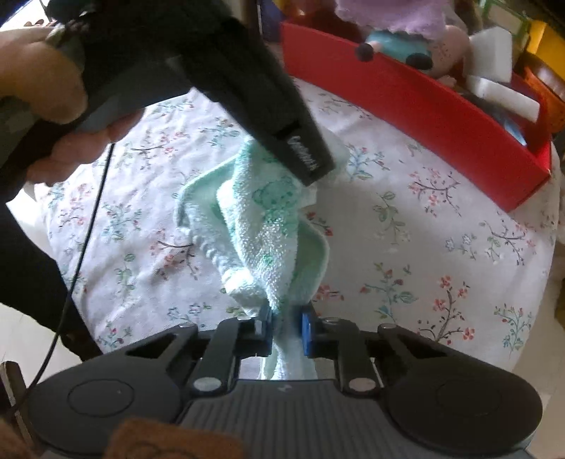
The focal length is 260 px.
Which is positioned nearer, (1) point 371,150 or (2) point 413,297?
(2) point 413,297

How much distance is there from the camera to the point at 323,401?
51 mm

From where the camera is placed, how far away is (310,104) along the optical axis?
232 mm

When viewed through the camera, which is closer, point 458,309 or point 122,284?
point 458,309

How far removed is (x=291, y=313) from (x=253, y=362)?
0.062 metres

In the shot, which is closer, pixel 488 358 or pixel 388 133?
pixel 488 358

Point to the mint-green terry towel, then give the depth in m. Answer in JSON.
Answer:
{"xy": [261, 211], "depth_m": 0.129}

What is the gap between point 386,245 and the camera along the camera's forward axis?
17.9 cm

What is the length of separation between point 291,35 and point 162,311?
0.275 meters

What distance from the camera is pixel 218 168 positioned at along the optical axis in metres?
0.193

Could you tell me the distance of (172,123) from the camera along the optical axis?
0.235 m

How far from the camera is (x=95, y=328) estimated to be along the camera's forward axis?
17.0 centimetres

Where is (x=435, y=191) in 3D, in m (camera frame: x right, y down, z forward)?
(0.126, -0.046, 0.192)

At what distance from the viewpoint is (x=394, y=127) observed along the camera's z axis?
217 mm

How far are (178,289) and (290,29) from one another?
0.258m

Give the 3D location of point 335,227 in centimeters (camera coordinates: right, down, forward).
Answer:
(3.6, -1.3, 18.6)

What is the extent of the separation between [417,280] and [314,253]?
3.41 inches

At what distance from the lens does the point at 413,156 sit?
0.670 ft
